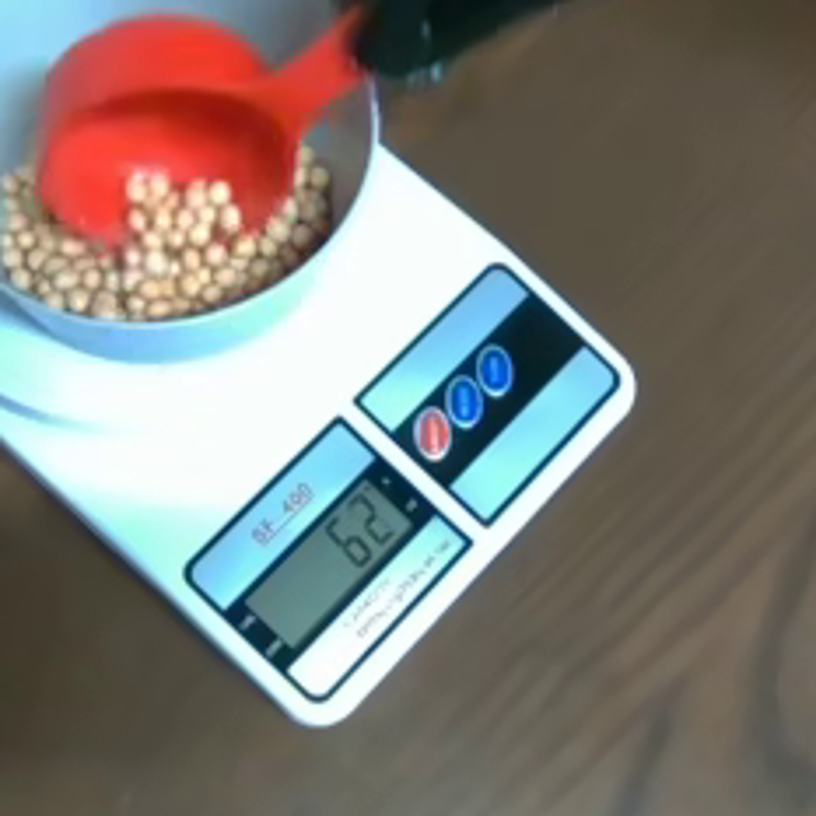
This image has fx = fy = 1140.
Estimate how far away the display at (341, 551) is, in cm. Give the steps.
Actual size: about 5.1 cm
Edges: (269, 625), (390, 503)
Size in the image = sqrt((390 - 269)^2 + (625 - 503)^2) = 172 px
Distance from the camera = focal length * actual size / size in the image = 1140 * 5.1 / 172 = 33.8 cm
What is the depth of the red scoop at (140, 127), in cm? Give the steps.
Actual size: about 6.7 cm
Edges: (42, 129), (308, 124)
Size in the image = sqrt((308 - 42)^2 + (129 - 124)^2) = 266 px
Distance from the camera = focal length * actual size / size in the image = 1140 * 6.7 / 266 = 28.7 cm
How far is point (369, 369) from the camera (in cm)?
34.7
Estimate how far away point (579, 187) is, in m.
0.395
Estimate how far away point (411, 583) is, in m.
0.335
